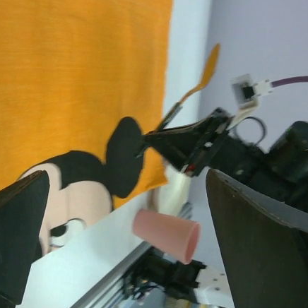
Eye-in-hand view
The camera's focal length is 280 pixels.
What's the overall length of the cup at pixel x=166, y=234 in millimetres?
143 mm
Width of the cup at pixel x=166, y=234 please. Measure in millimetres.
75 mm
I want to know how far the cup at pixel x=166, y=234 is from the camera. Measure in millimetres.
562 mm
